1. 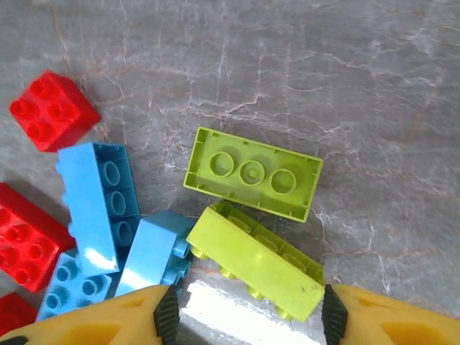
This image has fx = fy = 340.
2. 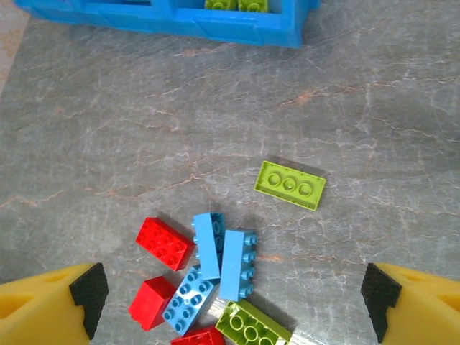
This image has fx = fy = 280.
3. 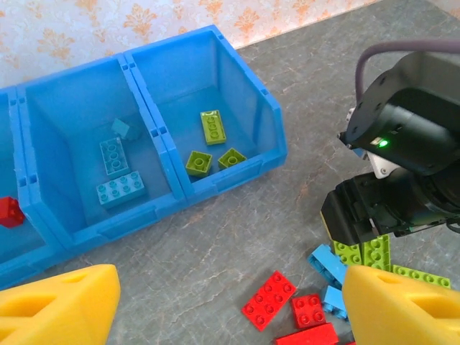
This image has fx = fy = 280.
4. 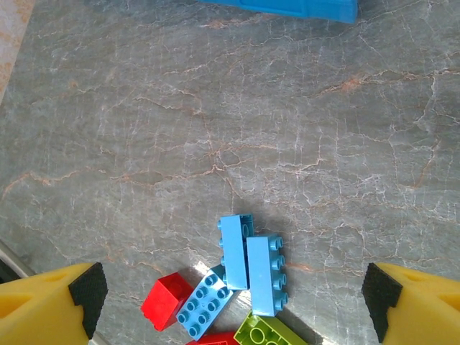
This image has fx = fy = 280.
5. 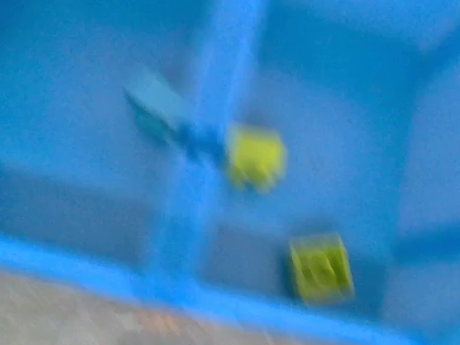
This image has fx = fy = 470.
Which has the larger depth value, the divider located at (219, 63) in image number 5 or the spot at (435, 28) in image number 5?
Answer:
The spot at (435, 28) in image number 5
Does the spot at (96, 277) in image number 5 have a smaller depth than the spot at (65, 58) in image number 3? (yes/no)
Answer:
Yes
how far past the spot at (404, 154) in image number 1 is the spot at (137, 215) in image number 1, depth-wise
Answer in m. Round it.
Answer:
0.03 m
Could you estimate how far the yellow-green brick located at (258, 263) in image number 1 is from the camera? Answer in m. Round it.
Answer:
0.15 m
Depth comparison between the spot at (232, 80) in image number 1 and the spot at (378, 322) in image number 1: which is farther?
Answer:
The spot at (232, 80) in image number 1
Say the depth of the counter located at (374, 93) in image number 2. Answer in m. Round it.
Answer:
0.27 m
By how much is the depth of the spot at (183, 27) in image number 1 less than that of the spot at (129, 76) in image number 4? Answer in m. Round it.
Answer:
0.18 m
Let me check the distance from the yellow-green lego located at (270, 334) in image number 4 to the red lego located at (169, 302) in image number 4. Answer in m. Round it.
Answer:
0.10 m
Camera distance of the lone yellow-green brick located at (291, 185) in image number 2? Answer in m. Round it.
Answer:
0.28 m
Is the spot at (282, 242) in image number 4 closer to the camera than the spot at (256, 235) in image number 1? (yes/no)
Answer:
No
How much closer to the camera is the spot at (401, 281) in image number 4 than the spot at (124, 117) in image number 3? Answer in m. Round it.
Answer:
0.42 m
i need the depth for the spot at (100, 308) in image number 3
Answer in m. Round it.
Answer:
0.08 m
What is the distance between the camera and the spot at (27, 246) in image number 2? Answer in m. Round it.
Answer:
0.42 m
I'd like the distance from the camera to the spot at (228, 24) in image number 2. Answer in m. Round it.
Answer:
0.29 m
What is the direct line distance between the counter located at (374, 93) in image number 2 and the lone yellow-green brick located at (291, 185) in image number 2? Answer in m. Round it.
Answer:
0.12 m
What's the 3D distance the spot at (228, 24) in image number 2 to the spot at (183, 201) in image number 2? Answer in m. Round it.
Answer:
0.20 m
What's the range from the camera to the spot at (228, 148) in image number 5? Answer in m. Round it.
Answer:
0.19 m
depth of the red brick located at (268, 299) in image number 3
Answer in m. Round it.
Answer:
0.33 m
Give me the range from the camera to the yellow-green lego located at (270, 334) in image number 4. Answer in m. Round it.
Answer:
0.24 m
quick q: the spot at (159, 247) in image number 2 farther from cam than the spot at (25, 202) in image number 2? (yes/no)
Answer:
No
